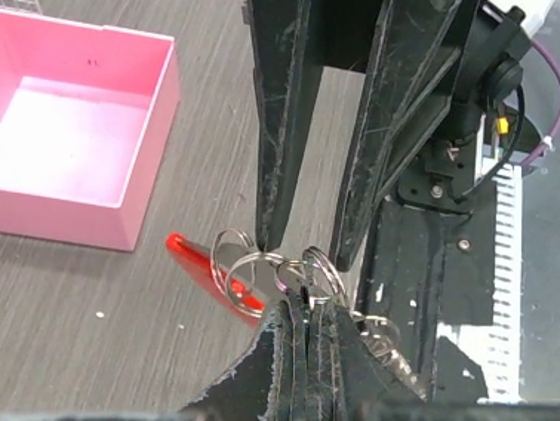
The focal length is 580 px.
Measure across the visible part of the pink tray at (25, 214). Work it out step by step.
Physical size ≈ 17.9 cm
Edge pixels: (26, 236), (61, 20)
Size in pixels = sqrt((61 - 26)^2 + (236 - 20)^2) = 219 px
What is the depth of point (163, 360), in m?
0.431
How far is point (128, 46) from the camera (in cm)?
48.6
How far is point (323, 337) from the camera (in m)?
0.116
